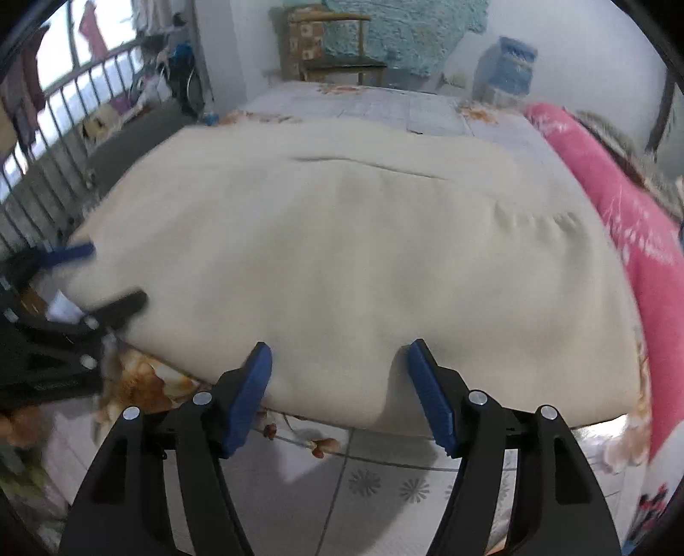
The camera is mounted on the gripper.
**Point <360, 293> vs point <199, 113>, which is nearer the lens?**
point <360, 293>

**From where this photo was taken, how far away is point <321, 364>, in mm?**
114

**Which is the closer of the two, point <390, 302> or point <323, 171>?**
point <390, 302>

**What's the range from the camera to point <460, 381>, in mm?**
83

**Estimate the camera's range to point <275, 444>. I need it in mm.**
111

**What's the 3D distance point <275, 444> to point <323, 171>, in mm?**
164

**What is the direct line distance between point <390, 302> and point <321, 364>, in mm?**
46

